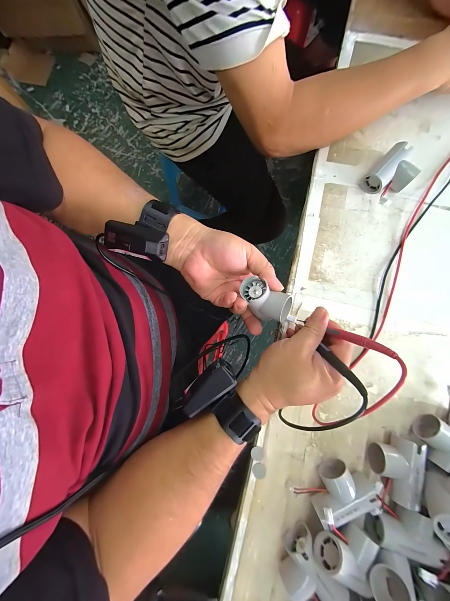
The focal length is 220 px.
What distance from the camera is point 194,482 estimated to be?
226mm

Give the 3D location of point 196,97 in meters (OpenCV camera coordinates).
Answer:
(-0.064, -0.449, 0.491)

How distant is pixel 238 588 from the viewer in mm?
277

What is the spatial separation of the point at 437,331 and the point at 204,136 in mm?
596

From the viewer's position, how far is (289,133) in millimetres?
332

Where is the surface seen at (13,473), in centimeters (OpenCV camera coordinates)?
(-14.0, 11.4, 14.7)

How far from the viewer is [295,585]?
9.86 inches

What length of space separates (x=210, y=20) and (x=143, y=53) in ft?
0.81

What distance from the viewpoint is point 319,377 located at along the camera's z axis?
229 millimetres

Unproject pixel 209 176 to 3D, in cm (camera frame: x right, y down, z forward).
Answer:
(-4.7, -37.8, 67.9)

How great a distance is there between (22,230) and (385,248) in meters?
0.44

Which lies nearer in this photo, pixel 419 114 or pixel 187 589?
pixel 419 114

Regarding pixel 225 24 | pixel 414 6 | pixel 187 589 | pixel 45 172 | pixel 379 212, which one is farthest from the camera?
pixel 187 589

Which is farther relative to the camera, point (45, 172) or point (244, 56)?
point (244, 56)

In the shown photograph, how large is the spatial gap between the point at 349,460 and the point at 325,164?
439 millimetres

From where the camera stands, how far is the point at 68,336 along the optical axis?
0.20 metres

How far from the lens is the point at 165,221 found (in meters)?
0.26

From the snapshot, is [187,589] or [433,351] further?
[187,589]

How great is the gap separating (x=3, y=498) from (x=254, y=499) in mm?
270

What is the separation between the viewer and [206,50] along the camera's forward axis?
0.934 ft

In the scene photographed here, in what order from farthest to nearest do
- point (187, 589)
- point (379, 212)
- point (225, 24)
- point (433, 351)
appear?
point (187, 589) > point (379, 212) > point (433, 351) > point (225, 24)

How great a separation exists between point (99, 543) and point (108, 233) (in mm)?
295

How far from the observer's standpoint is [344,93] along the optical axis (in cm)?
30.7
